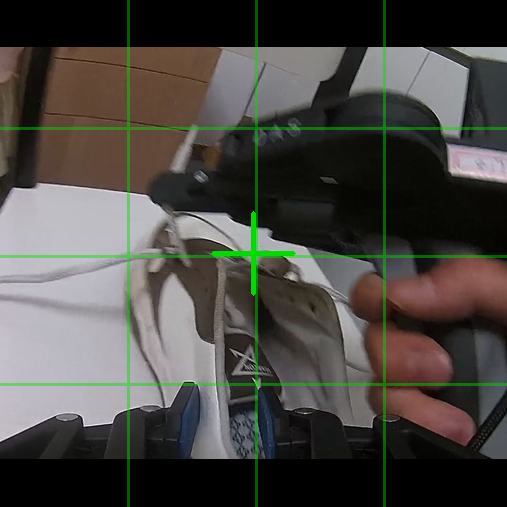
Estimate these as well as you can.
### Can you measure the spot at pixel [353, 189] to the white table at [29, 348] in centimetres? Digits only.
21.9

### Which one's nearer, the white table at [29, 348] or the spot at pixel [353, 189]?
spot at pixel [353, 189]

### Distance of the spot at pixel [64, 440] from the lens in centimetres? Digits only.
7.2

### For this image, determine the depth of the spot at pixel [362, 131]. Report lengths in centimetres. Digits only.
10.7

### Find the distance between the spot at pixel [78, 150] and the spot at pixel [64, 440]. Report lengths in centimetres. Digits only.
95.0

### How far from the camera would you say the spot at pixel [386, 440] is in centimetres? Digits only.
7.8

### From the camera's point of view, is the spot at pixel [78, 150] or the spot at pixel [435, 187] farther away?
spot at pixel [78, 150]

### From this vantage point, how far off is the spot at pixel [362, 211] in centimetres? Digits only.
14.2

